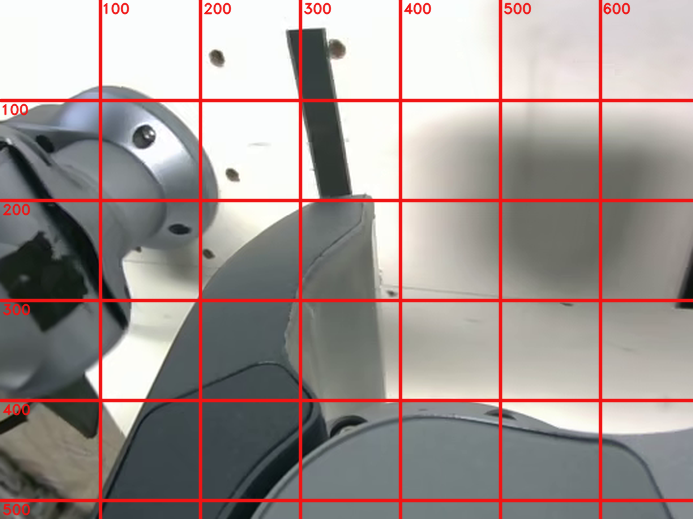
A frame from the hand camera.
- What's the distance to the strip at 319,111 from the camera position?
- About 25.6 cm
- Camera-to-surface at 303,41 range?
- About 23.7 cm
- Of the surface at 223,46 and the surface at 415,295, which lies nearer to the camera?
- The surface at 223,46
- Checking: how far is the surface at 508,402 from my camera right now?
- About 34.1 cm
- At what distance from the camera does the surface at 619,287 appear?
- About 26.2 cm
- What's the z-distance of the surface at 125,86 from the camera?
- About 28.4 cm
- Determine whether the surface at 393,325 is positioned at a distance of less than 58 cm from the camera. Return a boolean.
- True
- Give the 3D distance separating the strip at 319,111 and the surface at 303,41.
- About 3.4 cm
